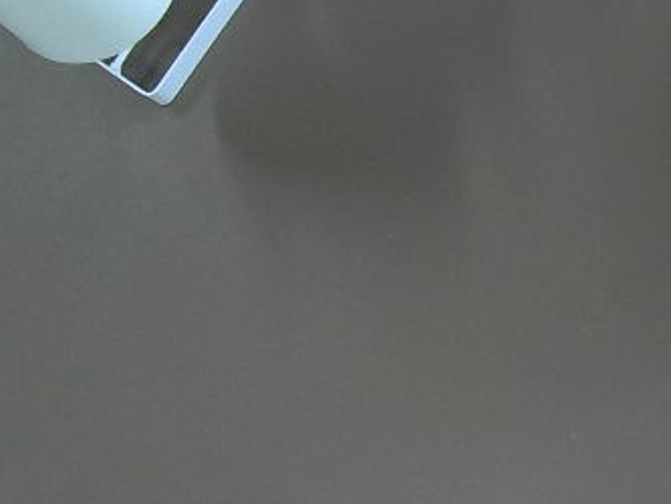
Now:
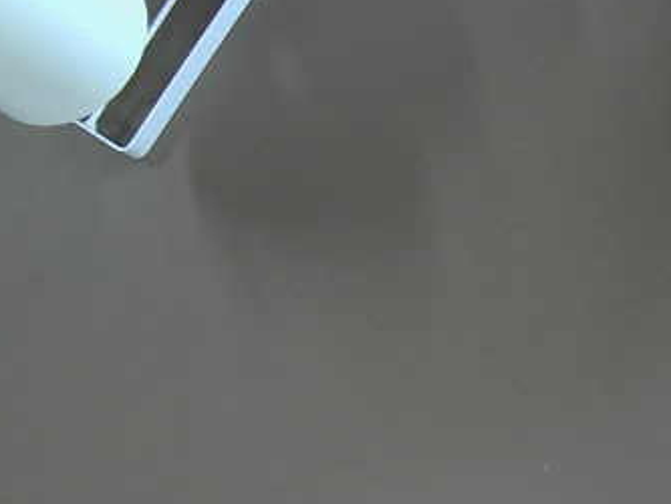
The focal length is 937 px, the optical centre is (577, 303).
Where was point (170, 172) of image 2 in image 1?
[196, 120]
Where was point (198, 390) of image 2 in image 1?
[219, 343]
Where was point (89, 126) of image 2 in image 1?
[114, 67]
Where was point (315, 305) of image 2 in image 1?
[341, 261]
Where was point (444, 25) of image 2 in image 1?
out of view
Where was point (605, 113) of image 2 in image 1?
[646, 74]
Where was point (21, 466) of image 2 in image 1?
[36, 415]
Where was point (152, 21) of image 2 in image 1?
out of view
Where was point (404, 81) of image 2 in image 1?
[439, 34]
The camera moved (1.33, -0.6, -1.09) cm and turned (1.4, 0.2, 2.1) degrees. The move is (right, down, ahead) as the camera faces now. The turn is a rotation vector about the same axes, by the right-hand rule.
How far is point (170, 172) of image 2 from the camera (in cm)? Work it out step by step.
Match in image 1: (196, 120)
Lens distortion: small
Without the rotation = (196, 120) rotated by (-1.4, -0.2, -2.1) degrees = (188, 157)
Disparity in x = 188 - 170 = 18 px
Pixels from centre = 188 - 577 = -389 px
Depth = (focal length * move right - pixels from centre * move ahead) / disparity = (937 * 1.33 - (-389) * (-1.09)) / 18 = (1246.21 - 424.01) / 18 = 822.2 / 18 = 45.7 cm
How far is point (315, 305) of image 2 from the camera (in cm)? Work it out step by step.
Match in image 1: (341, 261)
Lens distortion: small
Without the rotation = (341, 261) rotated by (-1.4, -0.2, -2.1) degrees = (337, 293)
Disparity in x = 337 - 315 = 22 px
Pixels from centre = 337 - 577 = -240 px
Depth = (focal length * move right - pixels from centre * move ahead) / disparity = (937 * 1.33 - (-240) * (-1.09)) / 22 = (1246.21 - 261.6) / 22 = 984.61 / 22 = 44.8 cm
